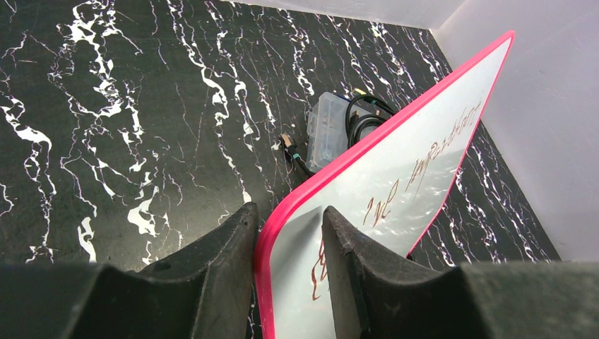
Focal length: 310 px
What's the range from the camera to point (27, 69)?
(A) 3252mm (B) 335mm (C) 1525mm (D) 715mm
(B) 335mm
What's the distance from my viewpoint to point (130, 171)?
(A) 239mm (B) 165mm (C) 345mm
(C) 345mm
In this picture, how far from the camera is point (504, 247)?
(A) 632mm (B) 330mm
(A) 632mm
How far away does point (352, 106) sit from the point where this was shot?
(A) 131mm (B) 485mm (C) 68mm (D) 252mm
(B) 485mm
Estimate depth: point (441, 63).
(A) 1411mm (B) 830mm
(B) 830mm
